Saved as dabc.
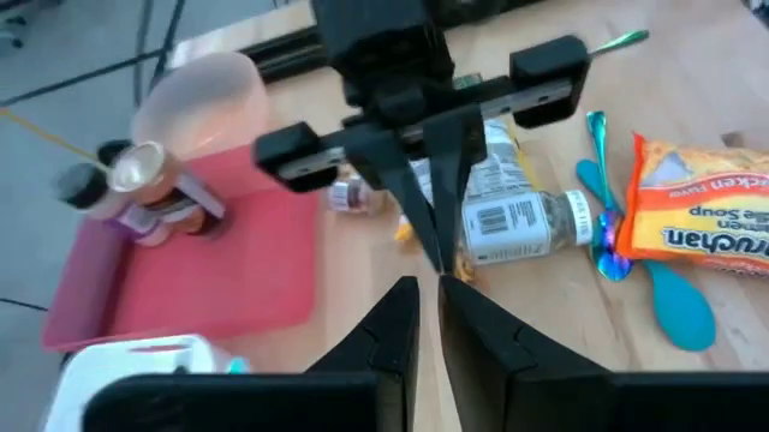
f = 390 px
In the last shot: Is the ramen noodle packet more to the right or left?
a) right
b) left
a
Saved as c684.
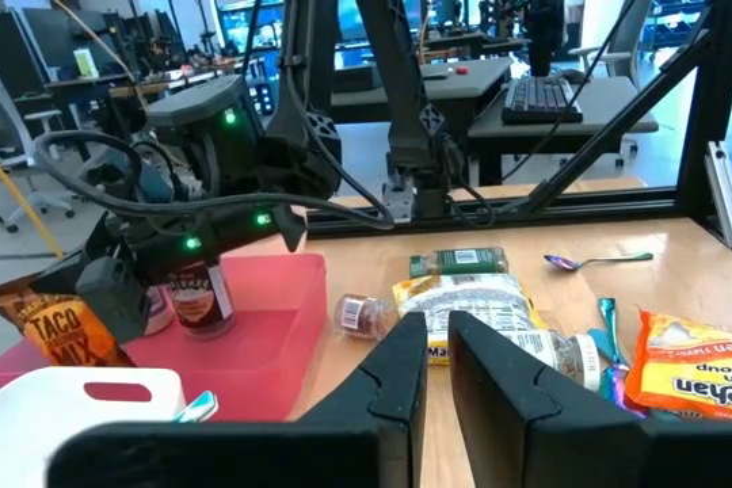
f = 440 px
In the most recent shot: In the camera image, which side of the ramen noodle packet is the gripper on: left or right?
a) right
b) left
b
